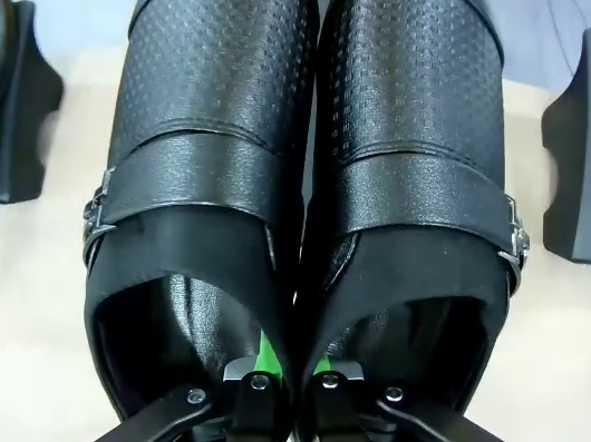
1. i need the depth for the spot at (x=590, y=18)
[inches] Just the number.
47.1
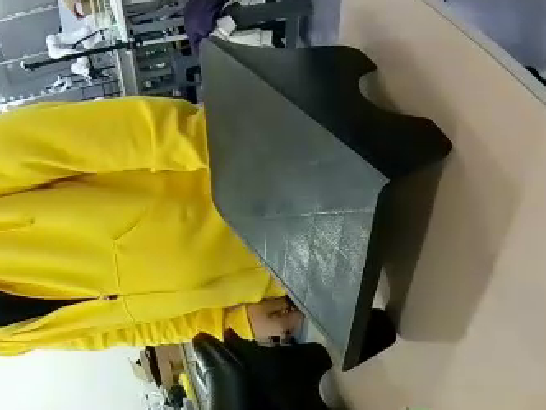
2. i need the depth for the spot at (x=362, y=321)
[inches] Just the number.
17.9
